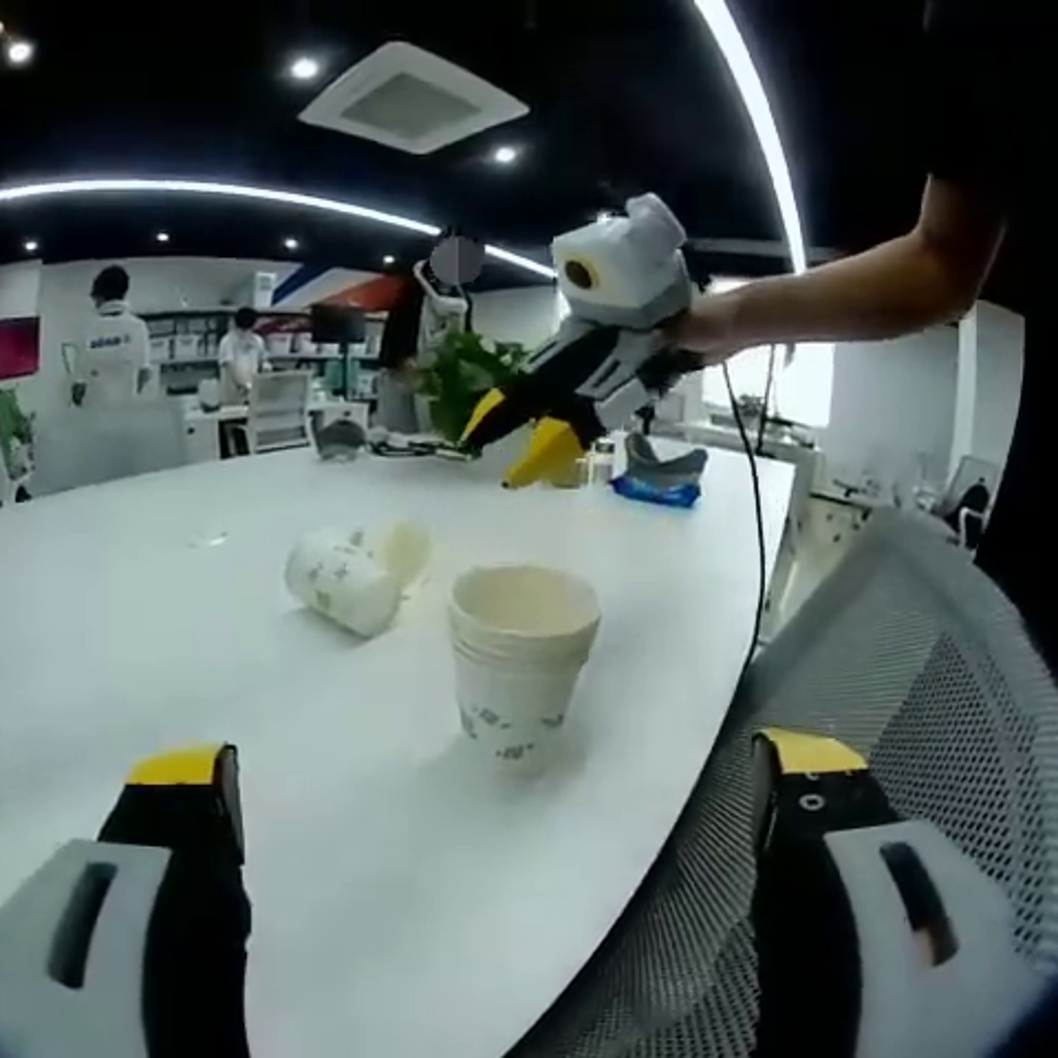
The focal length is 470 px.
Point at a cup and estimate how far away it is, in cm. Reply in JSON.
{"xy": [519, 710], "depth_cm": 20.8}
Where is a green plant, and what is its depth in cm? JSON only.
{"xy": [470, 364], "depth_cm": 84.4}
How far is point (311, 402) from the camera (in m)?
3.255
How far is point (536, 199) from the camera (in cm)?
384.1
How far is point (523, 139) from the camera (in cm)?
275.2
